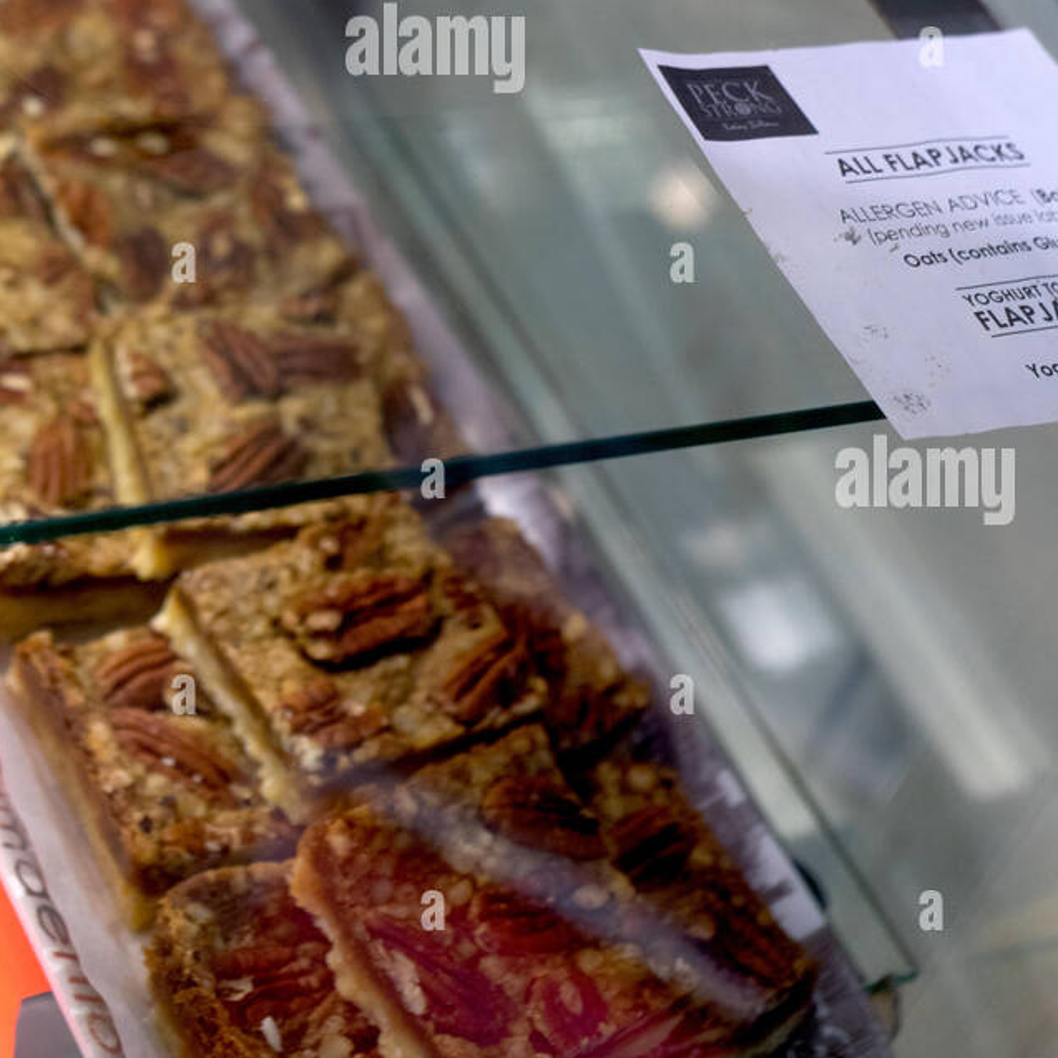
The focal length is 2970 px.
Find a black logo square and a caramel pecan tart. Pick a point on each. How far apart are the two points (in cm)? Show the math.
Black logo square: at (734, 102), depth ~ 53.6 cm
Caramel pecan tart: at (509, 954), depth ~ 55.4 cm
Gap across the image ~ 16.4 cm
Depth gap = 55.4 - 53.6 = 1.8 cm
Distance = sqrt(gap across the image**2 + depth gap**2) = sqrt(16.4**2 + 1.8**2) = 16.5 cm
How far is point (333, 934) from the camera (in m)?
0.563
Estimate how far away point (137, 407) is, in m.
0.643
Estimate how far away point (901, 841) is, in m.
0.615
